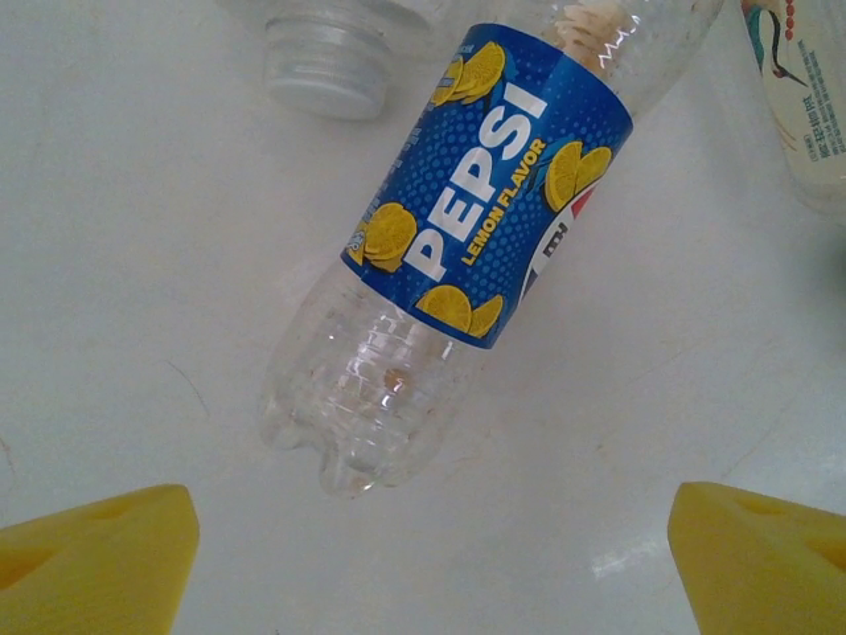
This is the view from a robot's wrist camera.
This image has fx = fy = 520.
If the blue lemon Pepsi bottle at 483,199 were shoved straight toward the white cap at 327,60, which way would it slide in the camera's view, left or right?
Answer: left
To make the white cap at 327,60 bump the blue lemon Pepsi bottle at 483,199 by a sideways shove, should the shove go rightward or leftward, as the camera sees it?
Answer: rightward
